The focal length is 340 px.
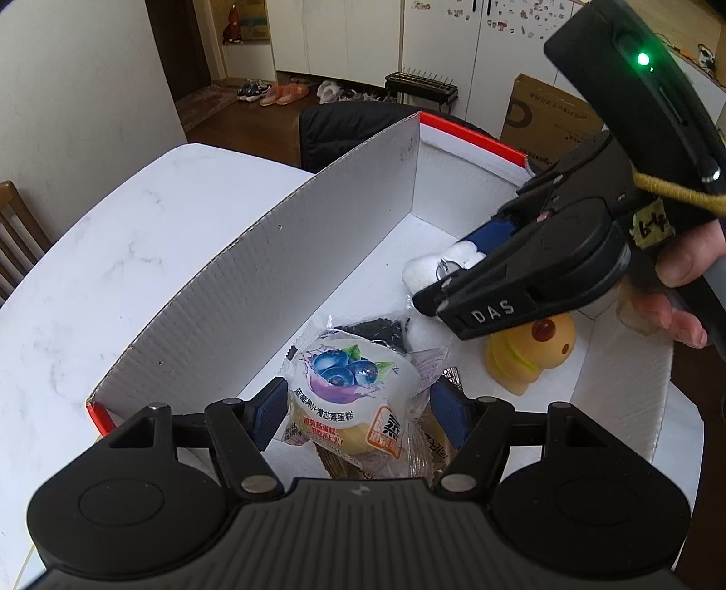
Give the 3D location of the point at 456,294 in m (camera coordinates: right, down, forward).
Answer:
(0.042, -0.004, 0.142)

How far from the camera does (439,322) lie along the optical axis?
25.1 cm

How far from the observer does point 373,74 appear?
1673 millimetres

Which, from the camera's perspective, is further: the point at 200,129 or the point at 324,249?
the point at 200,129

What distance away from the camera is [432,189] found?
0.896 feet

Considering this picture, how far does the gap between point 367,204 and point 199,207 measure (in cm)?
20.5

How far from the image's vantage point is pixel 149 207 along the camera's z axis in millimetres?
338

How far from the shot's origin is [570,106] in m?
1.067

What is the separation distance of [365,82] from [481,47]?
30.64 inches

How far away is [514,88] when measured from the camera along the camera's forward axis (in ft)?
3.818

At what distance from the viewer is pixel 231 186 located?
0.348 metres

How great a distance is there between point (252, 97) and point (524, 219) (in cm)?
248.9

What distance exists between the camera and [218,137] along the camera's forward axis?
1.832 m

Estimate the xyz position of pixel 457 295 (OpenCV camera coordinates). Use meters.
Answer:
(0.042, -0.003, 0.142)

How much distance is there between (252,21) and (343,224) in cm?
254.8

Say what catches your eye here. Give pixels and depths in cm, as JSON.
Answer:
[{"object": "white plush", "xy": [427, 268], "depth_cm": 21.6}, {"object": "yellow toy", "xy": [531, 359], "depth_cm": 17.5}, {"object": "blueberry cake packet", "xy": [350, 390], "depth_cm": 13.5}, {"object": "white marble table", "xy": [91, 272], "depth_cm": 28.7}, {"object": "black packet", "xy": [372, 329], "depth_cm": 22.6}]

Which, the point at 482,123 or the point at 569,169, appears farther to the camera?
the point at 482,123

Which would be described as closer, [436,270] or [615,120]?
[615,120]
